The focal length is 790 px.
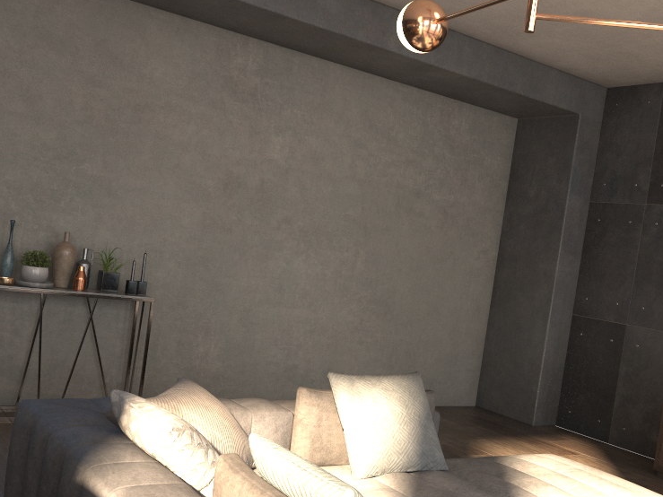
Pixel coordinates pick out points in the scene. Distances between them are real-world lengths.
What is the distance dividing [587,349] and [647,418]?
0.82m

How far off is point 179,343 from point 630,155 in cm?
404

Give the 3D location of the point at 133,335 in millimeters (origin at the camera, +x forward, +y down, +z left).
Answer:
(5551, 603, 1372)

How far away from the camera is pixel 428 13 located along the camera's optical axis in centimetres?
287

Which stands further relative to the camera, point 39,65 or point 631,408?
point 631,408

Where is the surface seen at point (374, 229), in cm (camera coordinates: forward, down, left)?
(665, -16, -36)

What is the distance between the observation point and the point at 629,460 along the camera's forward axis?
5.98 metres

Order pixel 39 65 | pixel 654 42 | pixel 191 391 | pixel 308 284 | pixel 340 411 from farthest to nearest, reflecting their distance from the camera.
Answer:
pixel 308 284 → pixel 654 42 → pixel 39 65 → pixel 340 411 → pixel 191 391

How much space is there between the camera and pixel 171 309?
18.8ft

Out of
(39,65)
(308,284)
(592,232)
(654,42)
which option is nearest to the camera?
(39,65)

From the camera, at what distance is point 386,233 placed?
6721 millimetres

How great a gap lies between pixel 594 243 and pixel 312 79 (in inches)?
112

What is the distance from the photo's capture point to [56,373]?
17.5 ft

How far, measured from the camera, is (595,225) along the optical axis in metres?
6.90

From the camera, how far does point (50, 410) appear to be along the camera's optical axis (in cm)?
296

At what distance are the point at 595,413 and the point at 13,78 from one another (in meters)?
5.15

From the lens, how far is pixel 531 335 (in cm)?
698

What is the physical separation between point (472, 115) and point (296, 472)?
5588mm

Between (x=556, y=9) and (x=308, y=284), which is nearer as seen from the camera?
(x=556, y=9)

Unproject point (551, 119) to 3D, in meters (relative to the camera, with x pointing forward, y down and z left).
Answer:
(7.10, -1.16, -1.98)

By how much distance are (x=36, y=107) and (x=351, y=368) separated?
3147 millimetres

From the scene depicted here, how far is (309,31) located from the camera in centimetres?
551

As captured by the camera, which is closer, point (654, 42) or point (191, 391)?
point (191, 391)
